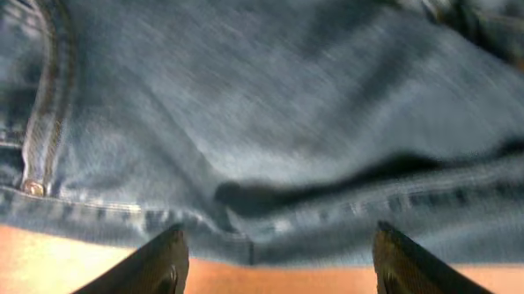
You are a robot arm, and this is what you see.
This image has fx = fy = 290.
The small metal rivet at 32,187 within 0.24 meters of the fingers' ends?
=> Yep.
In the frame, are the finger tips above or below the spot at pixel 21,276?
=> Above.
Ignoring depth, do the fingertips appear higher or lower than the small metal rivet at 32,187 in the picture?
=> Lower.
